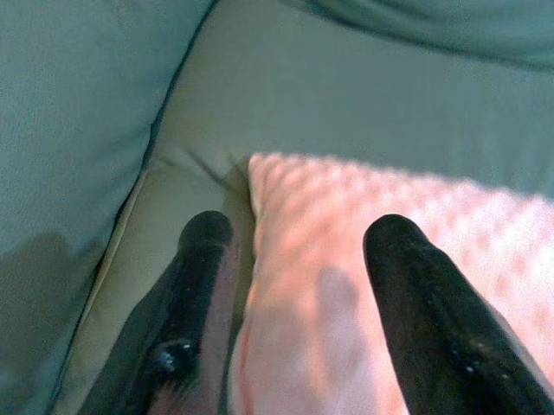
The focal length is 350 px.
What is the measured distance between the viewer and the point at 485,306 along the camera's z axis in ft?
0.213

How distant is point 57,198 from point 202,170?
0.115 metres

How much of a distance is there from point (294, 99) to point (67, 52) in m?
0.194

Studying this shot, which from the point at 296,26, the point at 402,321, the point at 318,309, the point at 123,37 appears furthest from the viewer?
the point at 296,26

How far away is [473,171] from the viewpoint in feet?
1.099

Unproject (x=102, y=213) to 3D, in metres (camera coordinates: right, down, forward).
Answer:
(-0.120, 0.004, 0.235)

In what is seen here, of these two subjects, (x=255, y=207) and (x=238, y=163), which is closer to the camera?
(x=255, y=207)

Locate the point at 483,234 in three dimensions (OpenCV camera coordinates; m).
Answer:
(0.108, 0.014, 0.186)

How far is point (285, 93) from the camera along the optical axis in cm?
34.0

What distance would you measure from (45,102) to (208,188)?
0.409 ft

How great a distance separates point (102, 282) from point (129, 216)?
52 mm

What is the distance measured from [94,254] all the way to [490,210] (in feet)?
0.810

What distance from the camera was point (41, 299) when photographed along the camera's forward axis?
0.194 m

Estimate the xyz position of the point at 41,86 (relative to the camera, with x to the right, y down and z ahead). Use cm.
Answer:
(-13.0, -6.6, 19.0)

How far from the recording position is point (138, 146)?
10.72 inches

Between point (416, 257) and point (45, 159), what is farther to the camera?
point (45, 159)

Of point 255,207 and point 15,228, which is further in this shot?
point 255,207

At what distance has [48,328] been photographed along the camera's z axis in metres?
0.201

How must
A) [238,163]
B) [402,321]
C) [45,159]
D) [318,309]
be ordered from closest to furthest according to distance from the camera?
[402,321], [318,309], [45,159], [238,163]

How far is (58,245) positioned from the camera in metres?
0.201

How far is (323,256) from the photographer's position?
17.7 centimetres

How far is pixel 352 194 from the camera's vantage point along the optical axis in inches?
8.14

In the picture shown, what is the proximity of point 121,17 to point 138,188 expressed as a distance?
122 mm
